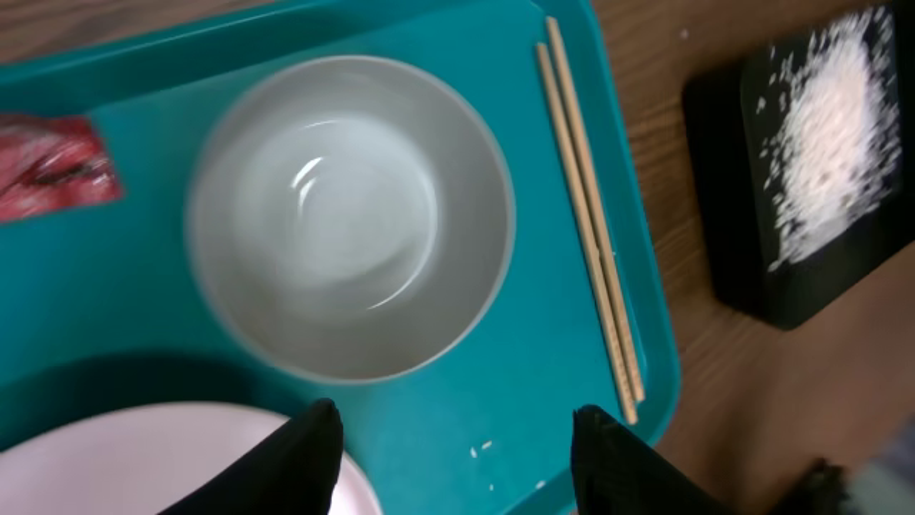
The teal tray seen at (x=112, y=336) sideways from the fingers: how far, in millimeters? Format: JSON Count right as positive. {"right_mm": -136}
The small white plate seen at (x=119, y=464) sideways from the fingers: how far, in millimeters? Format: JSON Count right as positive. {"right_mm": -133}
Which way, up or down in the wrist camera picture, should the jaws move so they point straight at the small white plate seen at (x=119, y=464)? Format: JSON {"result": "down"}
